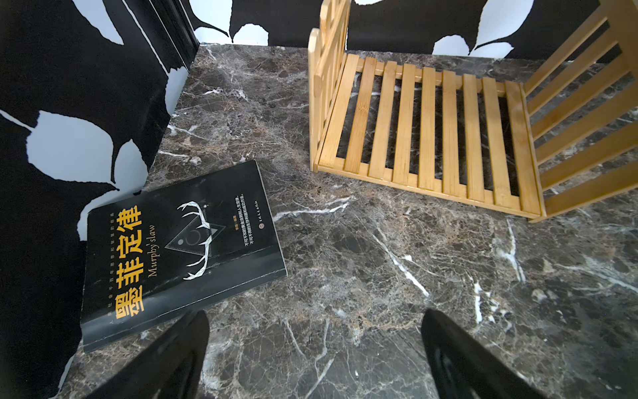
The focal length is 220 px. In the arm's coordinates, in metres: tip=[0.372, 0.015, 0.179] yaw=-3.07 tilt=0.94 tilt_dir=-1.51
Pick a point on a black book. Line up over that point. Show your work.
Black book: at (180, 248)
Going straight down, the gripper lands at: (311, 316)
Offset right in the picture ≈ -0.152 m
Offset up in the picture ≈ 0.065 m
Picture right, in the arm's axes = (cos(yaw), sin(yaw)) = (cos(-3.07), sin(-3.07)) = (-0.997, -0.072)
Picture up, in the arm's axes = (-sin(yaw), cos(yaw)) = (0.072, -0.997)
Move = offset right × picture right + offset up × picture up = -0.152 × (-0.997, -0.072) + 0.065 × (0.072, -0.997) = (0.156, -0.054) m
Target = tip + move = (0.372, 0.015) + (0.156, -0.054) = (0.528, -0.039) m
Length of the move = √(0.156² + (-0.054)²) = 0.165 m
Lined up already (within 0.02 m)? 0.165 ≥ 0.02, so no
